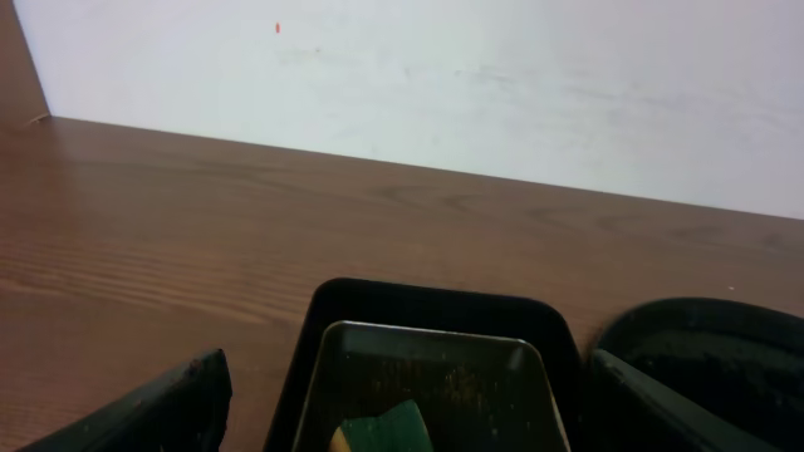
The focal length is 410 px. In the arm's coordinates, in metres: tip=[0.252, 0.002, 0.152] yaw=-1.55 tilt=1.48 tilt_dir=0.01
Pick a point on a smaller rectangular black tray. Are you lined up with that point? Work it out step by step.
Smaller rectangular black tray: at (427, 299)
Going straight down, the gripper lands: below the picture
Offset right in the picture ≈ 0.034 m
Offset up in the picture ≈ 0.181 m
Picture right, in the arm's axes = (cos(yaw), sin(yaw)) = (cos(-1.55), sin(-1.55)) = (0.021, -1.000)
Picture up, in the arm's axes = (-sin(yaw), cos(yaw)) = (1.000, 0.021)
Move = offset right × picture right + offset up × picture up = 0.034 × (0.021, -1.000) + 0.181 × (1.000, 0.021) = (0.182, -0.030) m
Target = tip + move = (0.252, 0.002) + (0.182, -0.030) = (0.434, -0.028) m
Distance to move = √(0.182² + (-0.030)²) = 0.184 m
Lined up (within 0.02 m)? 0.184 ≥ 0.02, so no
